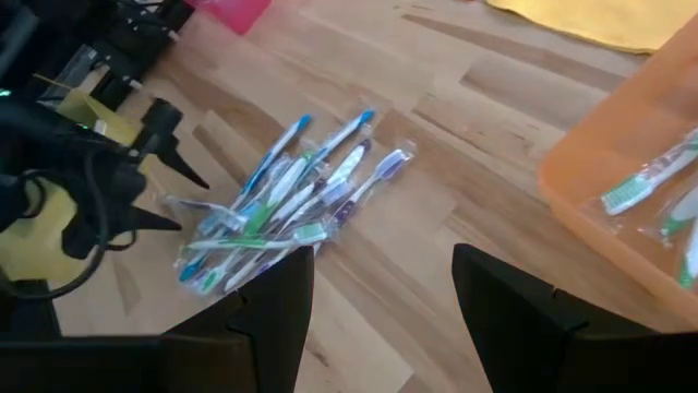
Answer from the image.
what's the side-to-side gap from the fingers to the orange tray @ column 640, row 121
right by 7.9 in
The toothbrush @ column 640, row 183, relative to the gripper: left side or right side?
right
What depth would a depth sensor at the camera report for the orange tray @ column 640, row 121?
10.2 in
